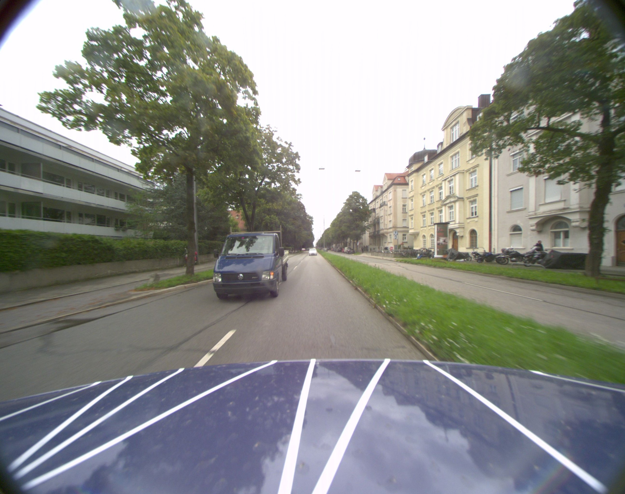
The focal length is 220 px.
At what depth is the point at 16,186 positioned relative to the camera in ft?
45.8

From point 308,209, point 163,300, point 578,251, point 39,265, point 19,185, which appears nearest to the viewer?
point 163,300

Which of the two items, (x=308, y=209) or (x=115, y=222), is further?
(x=308, y=209)

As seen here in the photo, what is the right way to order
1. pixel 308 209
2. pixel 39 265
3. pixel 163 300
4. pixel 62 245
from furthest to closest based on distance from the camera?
1. pixel 308 209
2. pixel 62 245
3. pixel 39 265
4. pixel 163 300

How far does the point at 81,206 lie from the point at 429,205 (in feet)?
142

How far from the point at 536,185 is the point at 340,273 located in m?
19.6

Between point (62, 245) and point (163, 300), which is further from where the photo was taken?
point (62, 245)

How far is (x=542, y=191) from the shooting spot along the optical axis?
1817 centimetres

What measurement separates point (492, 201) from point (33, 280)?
34.4m

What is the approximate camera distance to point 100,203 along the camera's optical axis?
19.4 meters

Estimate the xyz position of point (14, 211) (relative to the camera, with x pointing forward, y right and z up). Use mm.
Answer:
(15222, -20726, 2632)

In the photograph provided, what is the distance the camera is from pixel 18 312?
5959mm

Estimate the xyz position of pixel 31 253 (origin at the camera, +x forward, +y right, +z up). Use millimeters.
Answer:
(7980, -10273, -134)

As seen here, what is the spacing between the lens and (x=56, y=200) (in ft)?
52.8

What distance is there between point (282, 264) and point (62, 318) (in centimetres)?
606

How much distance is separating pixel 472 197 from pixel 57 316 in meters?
34.5

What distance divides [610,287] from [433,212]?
3046cm

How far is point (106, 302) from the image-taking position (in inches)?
273

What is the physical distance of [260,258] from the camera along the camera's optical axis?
6.89 m

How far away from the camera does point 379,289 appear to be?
6.46 metres

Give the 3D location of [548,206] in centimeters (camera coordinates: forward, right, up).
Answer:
(1772, 1893, 343)

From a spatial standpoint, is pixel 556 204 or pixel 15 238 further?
pixel 556 204

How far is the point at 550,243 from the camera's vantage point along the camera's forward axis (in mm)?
18205
